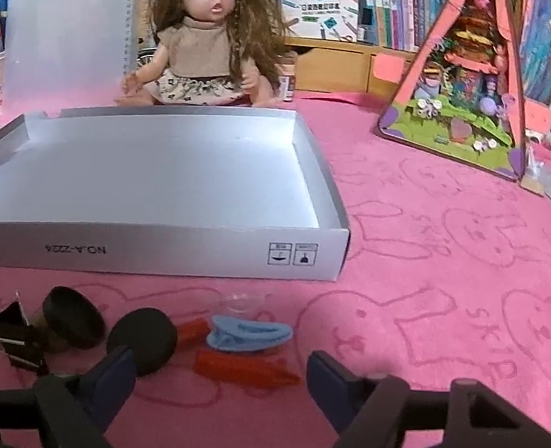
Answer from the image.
Q: The spot at pixel 35,304 — depth in millimetres? No need to be exact.
A: I'd say 191 millimeters.
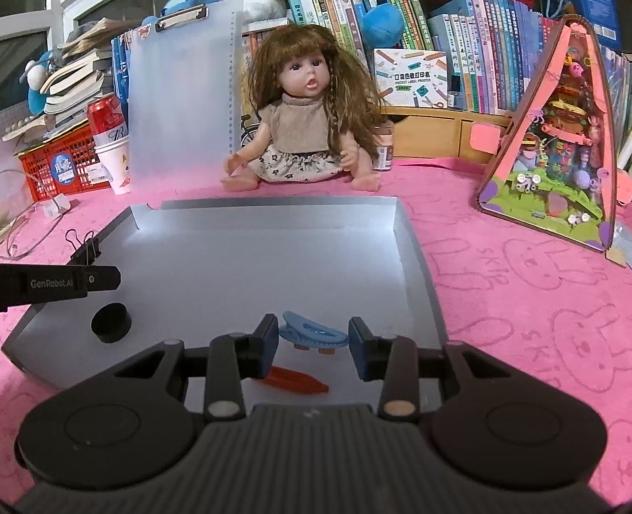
Q: The spot at pixel 279,123 — depth in millimetres? No need to be exact.
A: I'd say 393 millimeters.
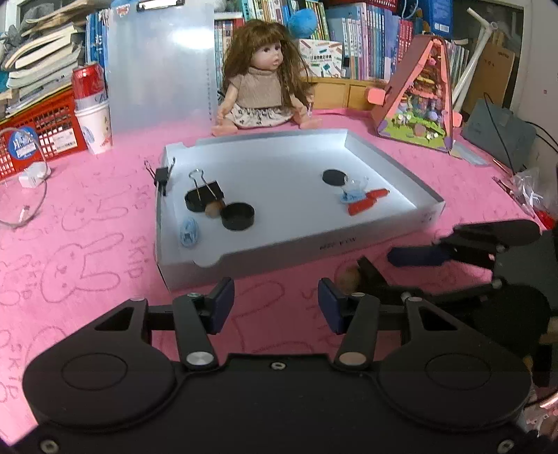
Q: The spot at pixel 288,123 — depth in millimetres? No need to be exact.
A: I'd say 521 millimeters.
